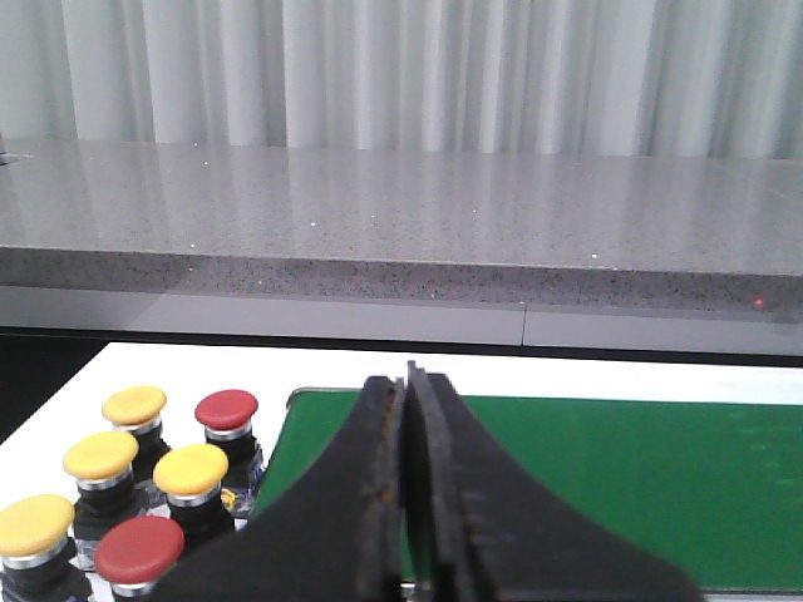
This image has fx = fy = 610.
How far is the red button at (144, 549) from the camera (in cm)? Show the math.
Physical size ≈ 3.7 cm
Edge pixels: (97, 549), (182, 549)
Apparent size = 182 − 97 = 85 px
Depth = focal length × physical size / apparent size = 610 × 3.7 / 85 = 26.6 cm
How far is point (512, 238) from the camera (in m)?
0.641
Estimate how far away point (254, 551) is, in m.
0.060
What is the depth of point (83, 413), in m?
0.508
